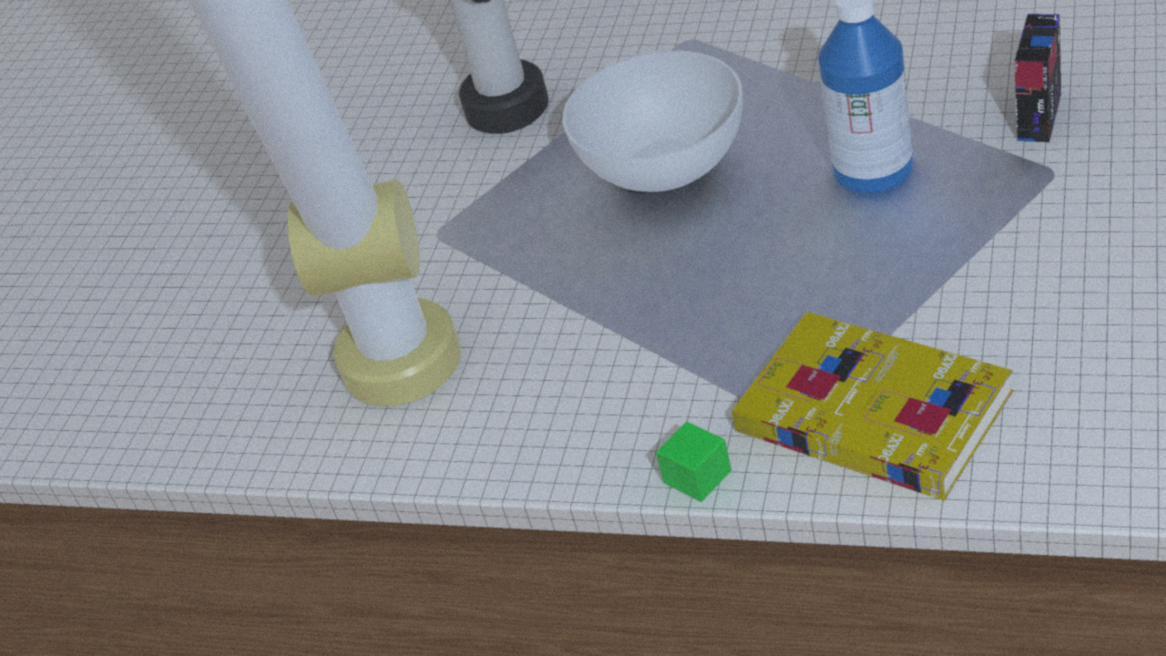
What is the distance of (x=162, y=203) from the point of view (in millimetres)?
1692

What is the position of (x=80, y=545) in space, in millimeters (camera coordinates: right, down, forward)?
(-663, 287, 2270)

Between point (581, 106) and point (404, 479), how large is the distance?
0.417m

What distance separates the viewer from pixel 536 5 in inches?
71.69

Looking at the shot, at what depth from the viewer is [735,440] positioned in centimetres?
130.4

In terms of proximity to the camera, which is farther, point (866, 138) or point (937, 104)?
point (937, 104)

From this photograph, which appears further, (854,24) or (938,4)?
(938,4)

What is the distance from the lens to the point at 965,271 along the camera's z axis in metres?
1.390

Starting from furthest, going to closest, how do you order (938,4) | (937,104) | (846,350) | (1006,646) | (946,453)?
1. (1006,646)
2. (938,4)
3. (937,104)
4. (846,350)
5. (946,453)

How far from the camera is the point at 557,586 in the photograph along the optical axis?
2055 millimetres

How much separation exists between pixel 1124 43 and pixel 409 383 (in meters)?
0.725

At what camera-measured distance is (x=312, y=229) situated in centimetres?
130.2

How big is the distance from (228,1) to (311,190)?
192 millimetres

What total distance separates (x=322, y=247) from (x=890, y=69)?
48.4 cm

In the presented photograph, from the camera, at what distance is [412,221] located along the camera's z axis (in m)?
1.373

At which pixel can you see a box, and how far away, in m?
[1038,77], 1.443 m

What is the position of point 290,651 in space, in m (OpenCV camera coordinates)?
(-0.352, 0.389, 2.064)

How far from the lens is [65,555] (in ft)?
7.421

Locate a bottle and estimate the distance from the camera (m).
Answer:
[865, 100], 1.419 m
